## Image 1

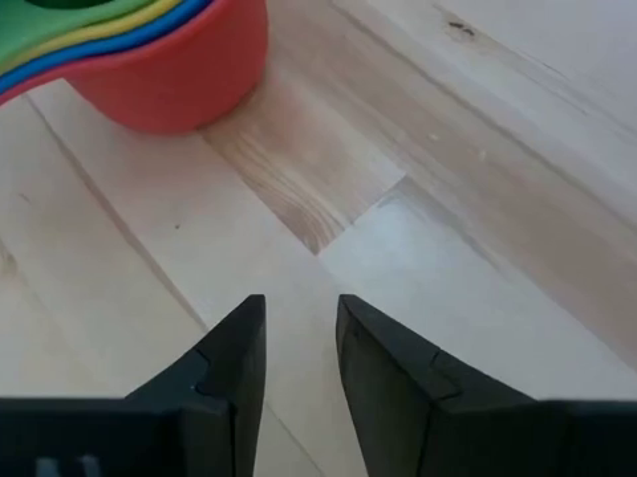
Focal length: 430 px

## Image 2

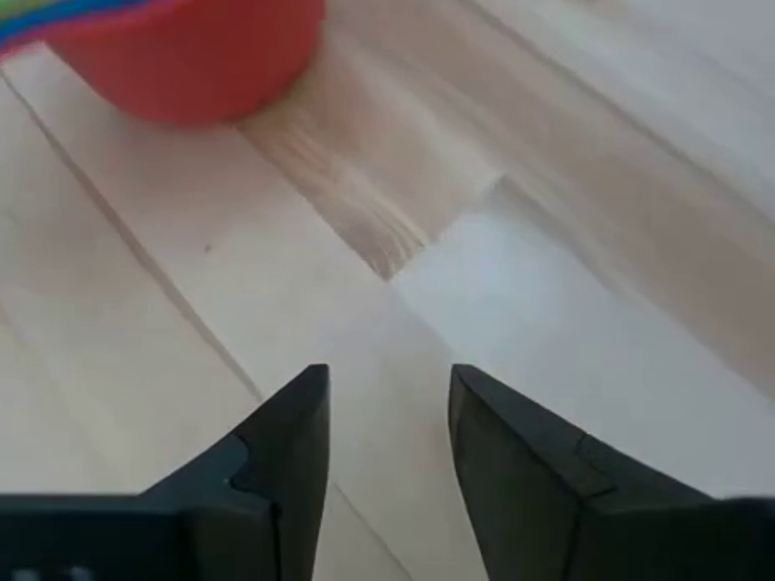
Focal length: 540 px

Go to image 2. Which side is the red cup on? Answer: Left
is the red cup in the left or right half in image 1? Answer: Left
